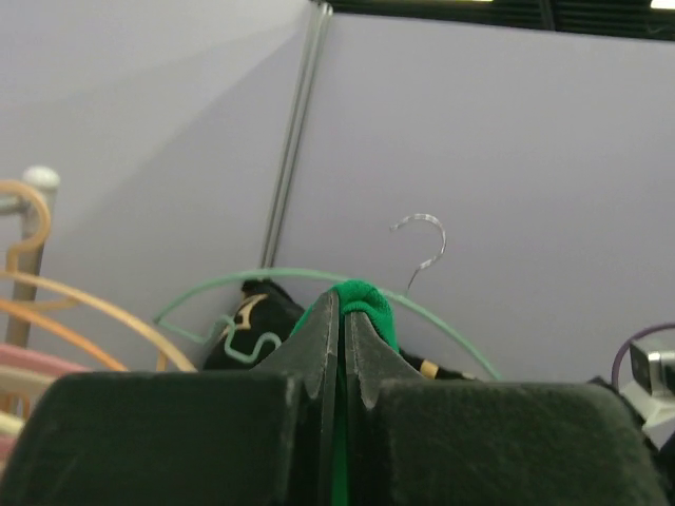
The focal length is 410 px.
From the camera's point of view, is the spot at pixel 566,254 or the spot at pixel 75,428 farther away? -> spot at pixel 566,254
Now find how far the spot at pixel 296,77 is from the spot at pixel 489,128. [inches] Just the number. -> 16.8
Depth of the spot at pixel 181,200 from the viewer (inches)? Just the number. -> 29.5
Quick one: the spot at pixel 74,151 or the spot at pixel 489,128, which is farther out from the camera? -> spot at pixel 489,128
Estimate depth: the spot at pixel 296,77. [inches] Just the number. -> 35.4
